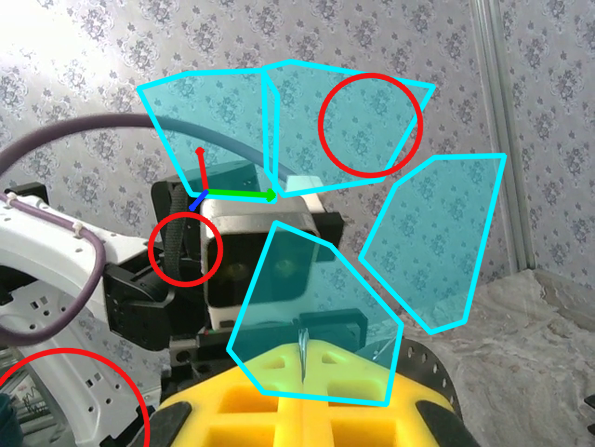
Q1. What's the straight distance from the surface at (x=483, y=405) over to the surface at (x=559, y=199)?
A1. Straight-line distance, the surface at (x=483, y=405) to the surface at (x=559, y=199): 0.433 m.

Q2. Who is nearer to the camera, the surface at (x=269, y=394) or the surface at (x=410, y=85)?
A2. From the camera's viewpoint, the closer of the surface at (x=269, y=394) and the surface at (x=410, y=85) is the surface at (x=269, y=394).

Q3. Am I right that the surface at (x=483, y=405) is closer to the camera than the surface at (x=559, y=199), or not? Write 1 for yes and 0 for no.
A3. 1

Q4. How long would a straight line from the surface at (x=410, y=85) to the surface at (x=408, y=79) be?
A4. Straight-line distance, the surface at (x=410, y=85) to the surface at (x=408, y=79): 0.011 m.

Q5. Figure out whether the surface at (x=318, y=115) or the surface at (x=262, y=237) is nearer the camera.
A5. When the surface at (x=262, y=237) and the surface at (x=318, y=115) are compared by distance to the camera, the closer is the surface at (x=262, y=237).

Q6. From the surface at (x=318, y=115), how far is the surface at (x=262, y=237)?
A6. The real-world distance between the surface at (x=318, y=115) and the surface at (x=262, y=237) is approximately 0.611 m.

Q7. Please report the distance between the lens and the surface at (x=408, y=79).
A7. In this image, the depth of the surface at (x=408, y=79) is roughly 0.717 m.

